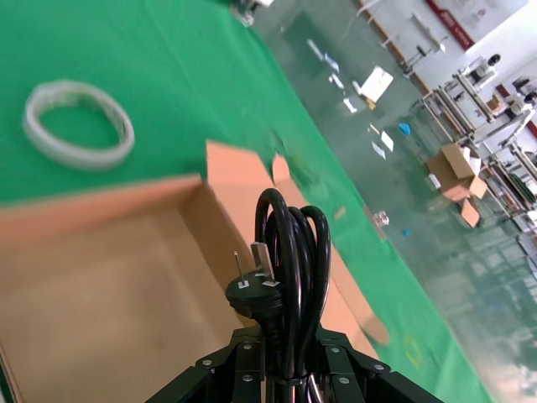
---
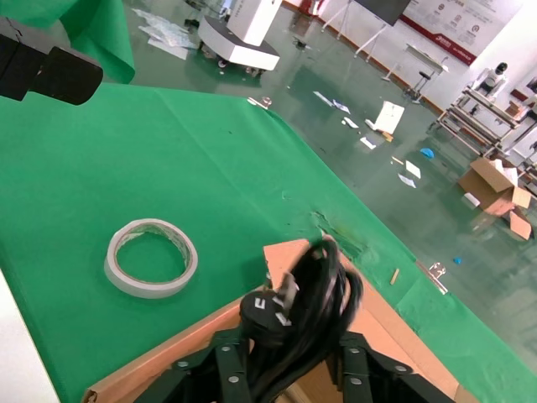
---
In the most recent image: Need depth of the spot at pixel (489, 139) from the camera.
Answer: 5.33 m
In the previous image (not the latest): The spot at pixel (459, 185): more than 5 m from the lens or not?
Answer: nope
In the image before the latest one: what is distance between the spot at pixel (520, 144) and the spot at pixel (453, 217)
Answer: 3.32 m
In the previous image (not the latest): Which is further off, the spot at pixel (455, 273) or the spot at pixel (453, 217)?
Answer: the spot at pixel (453, 217)
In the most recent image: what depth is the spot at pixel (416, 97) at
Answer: 6.43 m
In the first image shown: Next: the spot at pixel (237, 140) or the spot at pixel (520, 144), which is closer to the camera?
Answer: the spot at pixel (237, 140)
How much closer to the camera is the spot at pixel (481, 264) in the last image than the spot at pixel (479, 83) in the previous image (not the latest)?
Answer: 3.08 m
